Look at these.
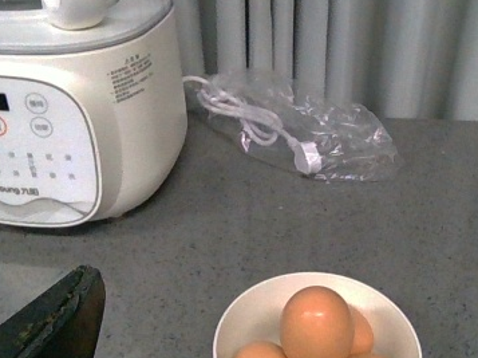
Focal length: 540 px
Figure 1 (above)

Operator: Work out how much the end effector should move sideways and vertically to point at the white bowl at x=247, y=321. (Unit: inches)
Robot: left: 0.8, down: 7.3
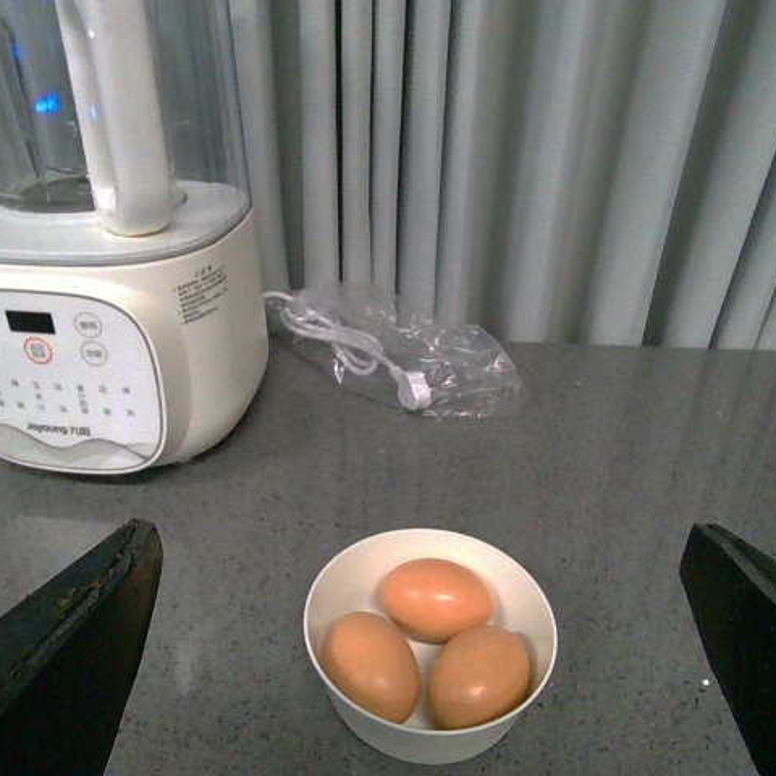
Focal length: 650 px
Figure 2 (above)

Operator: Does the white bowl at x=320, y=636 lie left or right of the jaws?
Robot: left
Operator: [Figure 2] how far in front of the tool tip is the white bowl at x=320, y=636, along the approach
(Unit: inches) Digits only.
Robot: 5.3
